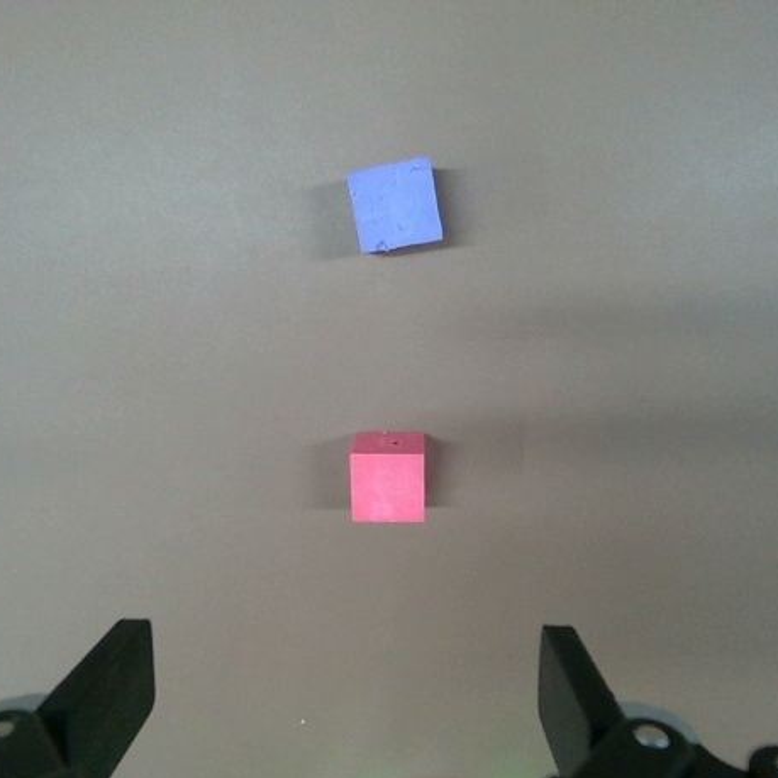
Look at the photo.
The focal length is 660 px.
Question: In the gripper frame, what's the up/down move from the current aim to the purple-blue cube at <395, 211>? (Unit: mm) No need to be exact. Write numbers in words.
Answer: up: one hundred eighty-two millimetres

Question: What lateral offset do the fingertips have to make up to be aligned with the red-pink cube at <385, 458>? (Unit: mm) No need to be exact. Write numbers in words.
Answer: right: seven millimetres

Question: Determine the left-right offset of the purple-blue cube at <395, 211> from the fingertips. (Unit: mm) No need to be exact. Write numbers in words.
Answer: right: fifteen millimetres

